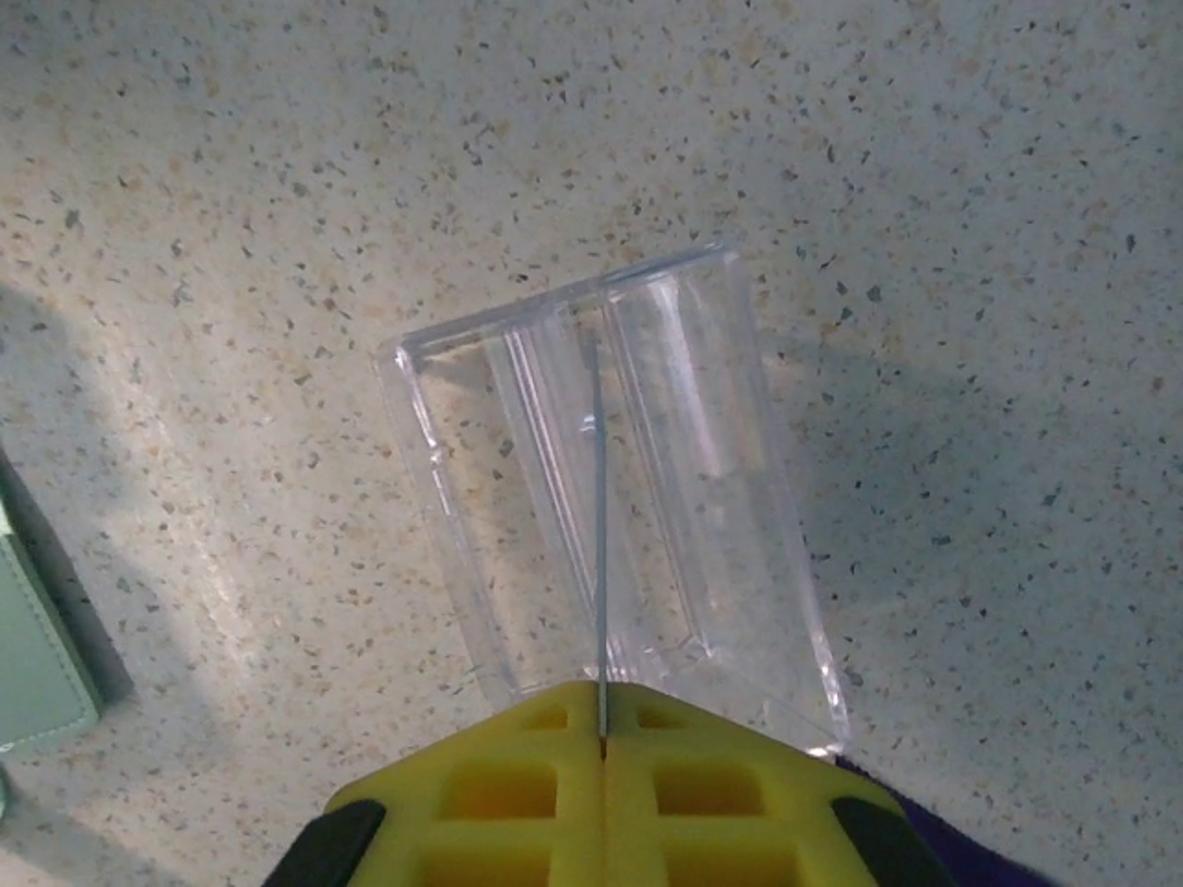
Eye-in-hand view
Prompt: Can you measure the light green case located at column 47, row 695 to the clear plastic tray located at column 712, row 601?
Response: 18.4 cm.

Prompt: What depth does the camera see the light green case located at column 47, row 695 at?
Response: 19.5 cm.

